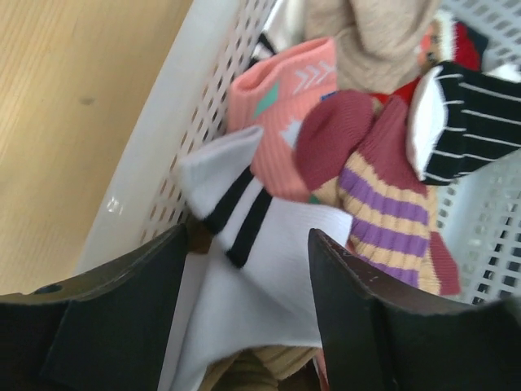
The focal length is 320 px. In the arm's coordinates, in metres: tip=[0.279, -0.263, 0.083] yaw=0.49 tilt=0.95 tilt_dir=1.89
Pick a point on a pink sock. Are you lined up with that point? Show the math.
Pink sock: at (272, 97)
Going straight down, the gripper lands at: (243, 234)
Gap right in the picture ≈ 0.016 m
Gap up in the picture ≈ 0.072 m
Picture right, in the arm's axes = (cos(yaw), sin(yaw)) = (cos(0.49), sin(0.49)) = (0.882, 0.471)
Picture up, in the arm's axes = (-sin(yaw), cos(yaw)) = (-0.471, 0.882)
Move = gap right * picture right + gap up * picture up = 0.016 * (0.882, 0.471) + 0.072 * (-0.471, 0.882) = (-0.020, 0.071) m
New position = tip + move = (0.279, -0.263) + (-0.020, 0.071) = (0.259, -0.192) m
Length of the move = sqrt((-0.020)^2 + 0.071^2) = 0.074 m
Lined up (within 0.02 m)? 0.074 >= 0.02, so no
